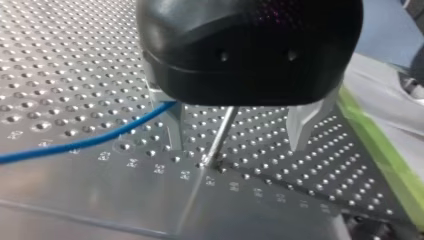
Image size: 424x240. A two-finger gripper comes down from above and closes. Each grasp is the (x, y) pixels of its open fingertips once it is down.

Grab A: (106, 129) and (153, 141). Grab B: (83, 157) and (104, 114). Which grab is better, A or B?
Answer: A

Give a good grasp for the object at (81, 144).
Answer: [[95, 129], [163, 147]]

